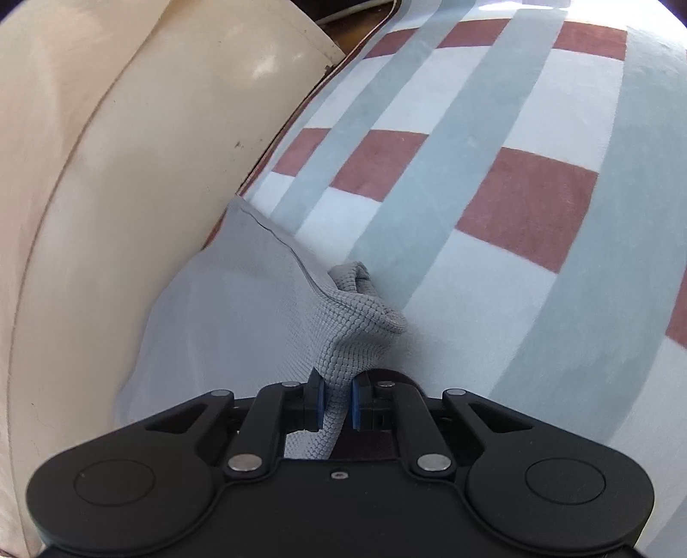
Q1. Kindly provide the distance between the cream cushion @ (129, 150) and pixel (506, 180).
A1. Around 39.3 cm

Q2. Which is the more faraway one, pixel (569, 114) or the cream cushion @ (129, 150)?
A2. The cream cushion @ (129, 150)

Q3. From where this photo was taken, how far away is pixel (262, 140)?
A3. Around 38.7 cm

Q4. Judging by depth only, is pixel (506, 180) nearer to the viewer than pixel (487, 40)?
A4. Yes

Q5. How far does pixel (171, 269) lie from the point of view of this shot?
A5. Around 38.7 cm

